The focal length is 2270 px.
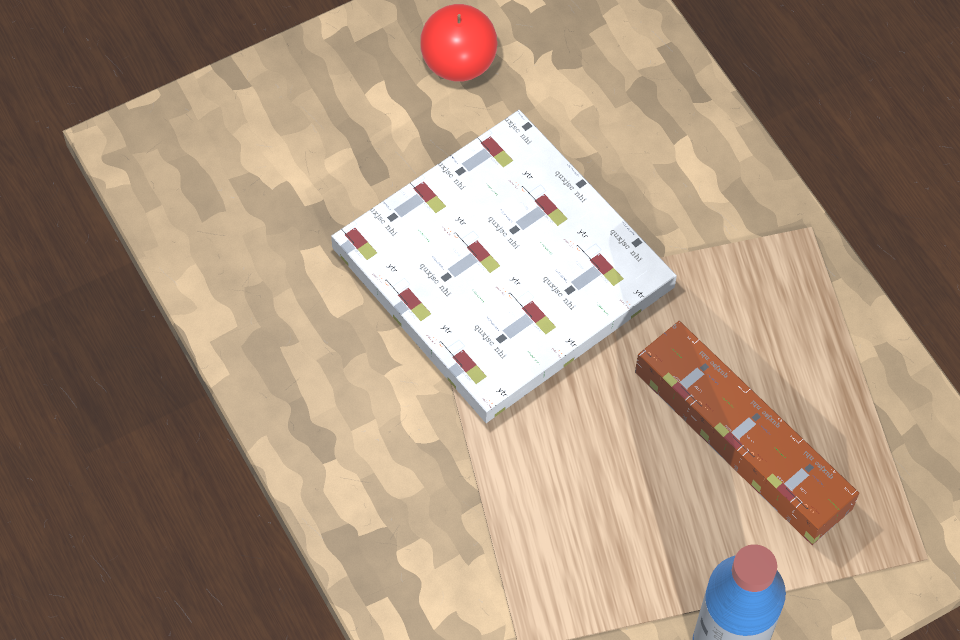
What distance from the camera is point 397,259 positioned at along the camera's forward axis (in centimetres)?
183.0

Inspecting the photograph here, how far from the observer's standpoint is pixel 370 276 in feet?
5.978

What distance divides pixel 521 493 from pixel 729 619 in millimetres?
233

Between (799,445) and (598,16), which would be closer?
(799,445)

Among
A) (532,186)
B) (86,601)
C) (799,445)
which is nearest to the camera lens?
(799,445)

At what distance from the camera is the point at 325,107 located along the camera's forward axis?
6.313 feet

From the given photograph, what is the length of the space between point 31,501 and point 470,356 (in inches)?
33.93

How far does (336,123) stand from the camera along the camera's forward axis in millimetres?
1917

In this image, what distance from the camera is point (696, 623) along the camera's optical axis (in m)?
1.683

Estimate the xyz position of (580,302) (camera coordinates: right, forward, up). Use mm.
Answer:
(80, 1814, 14)

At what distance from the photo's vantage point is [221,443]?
8.265 ft

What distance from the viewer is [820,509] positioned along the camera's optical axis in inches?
67.78

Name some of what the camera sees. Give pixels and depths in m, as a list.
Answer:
- box (746, 432): 1.750 m

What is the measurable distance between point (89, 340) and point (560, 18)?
84.3 centimetres

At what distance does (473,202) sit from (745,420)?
0.291 m

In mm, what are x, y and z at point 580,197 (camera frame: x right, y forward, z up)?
(82, 1859, 100)

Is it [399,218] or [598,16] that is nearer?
[399,218]

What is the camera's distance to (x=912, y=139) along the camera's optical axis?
8.907ft
